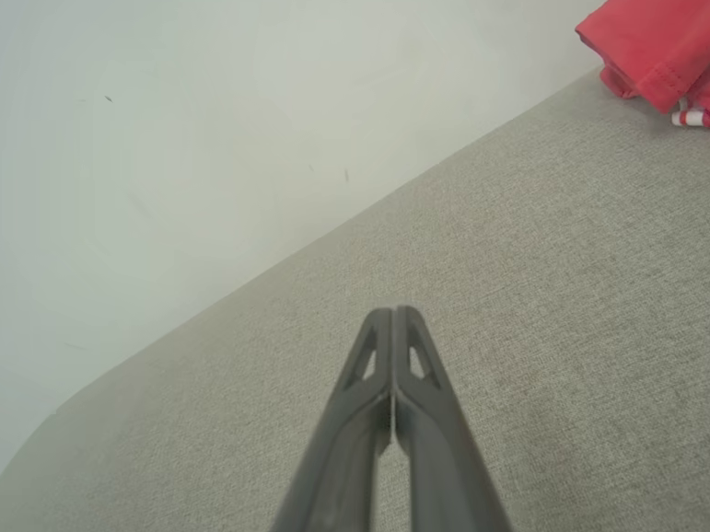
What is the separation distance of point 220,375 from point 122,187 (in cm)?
44.4

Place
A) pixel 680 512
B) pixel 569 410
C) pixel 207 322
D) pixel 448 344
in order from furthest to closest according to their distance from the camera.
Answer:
1. pixel 207 322
2. pixel 448 344
3. pixel 569 410
4. pixel 680 512

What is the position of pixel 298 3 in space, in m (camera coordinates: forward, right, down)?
(0.555, -0.062, -0.302)

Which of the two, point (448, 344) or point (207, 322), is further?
point (207, 322)

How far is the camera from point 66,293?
2.558ft

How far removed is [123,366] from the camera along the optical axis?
545 mm

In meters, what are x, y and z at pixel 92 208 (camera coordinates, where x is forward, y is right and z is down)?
(0.704, -0.376, -0.081)

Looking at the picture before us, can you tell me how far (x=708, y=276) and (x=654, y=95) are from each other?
0.386 ft

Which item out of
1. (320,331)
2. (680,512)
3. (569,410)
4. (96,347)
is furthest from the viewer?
(96,347)

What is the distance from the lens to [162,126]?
0.639m

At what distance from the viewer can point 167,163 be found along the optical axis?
661 millimetres

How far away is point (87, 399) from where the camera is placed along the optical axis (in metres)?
0.536

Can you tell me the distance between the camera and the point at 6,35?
23.69 inches

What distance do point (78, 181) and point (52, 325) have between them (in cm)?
28.5

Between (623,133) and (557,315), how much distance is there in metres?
0.156

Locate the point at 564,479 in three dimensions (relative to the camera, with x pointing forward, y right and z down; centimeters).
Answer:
(14.5, 7.4, 7.5)

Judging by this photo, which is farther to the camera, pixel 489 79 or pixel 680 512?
pixel 489 79

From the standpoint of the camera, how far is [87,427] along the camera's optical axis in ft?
1.465

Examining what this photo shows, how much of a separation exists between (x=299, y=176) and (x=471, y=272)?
0.439 meters

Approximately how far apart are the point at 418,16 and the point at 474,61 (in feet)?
0.277

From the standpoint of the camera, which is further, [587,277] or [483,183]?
[483,183]

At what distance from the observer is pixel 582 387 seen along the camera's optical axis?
0.541 ft

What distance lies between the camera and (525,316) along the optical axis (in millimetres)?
209
